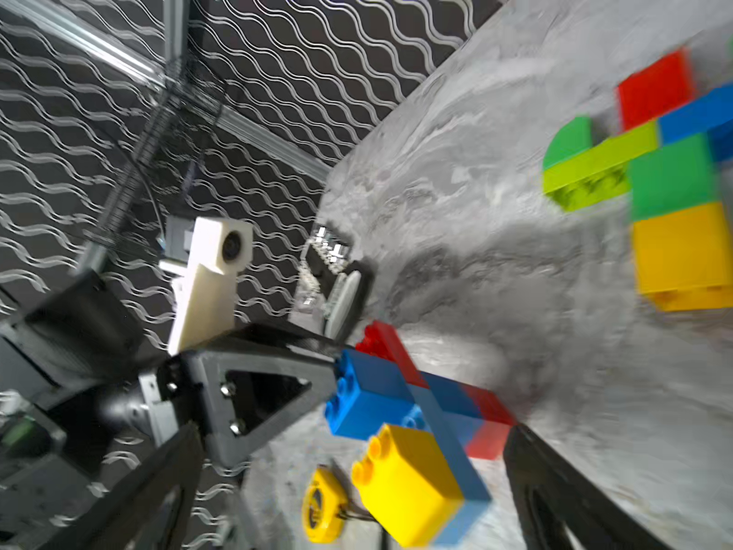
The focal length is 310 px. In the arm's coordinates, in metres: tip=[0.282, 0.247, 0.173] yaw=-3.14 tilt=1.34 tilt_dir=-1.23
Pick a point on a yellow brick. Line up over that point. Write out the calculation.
Yellow brick: at (405, 490)
Going straight down, the gripper lands at: (603, 492)
Error right in the picture ≈ -0.024 m
Error up in the picture ≈ -0.007 m
Picture right, in the arm's axes = (cos(yaw), sin(yaw)) = (cos(-3.14), sin(-3.14)) = (-1.000, -0.002)
Picture up, in the arm's axes = (-sin(yaw), cos(yaw)) = (0.002, -1.000)
Move = error right · picture right + error up · picture up = -0.024 · (-1.000, -0.002) + (-0.007) · (0.002, -1.000) = (0.024, 0.007) m
Target = tip + move = (0.282, 0.247) + (0.024, 0.007) = (0.306, 0.254) m
Distance to move = √(0.024² + 0.007²) = 0.025 m
Already lined up (within 0.02 m)? 0.025 ≥ 0.02, so no
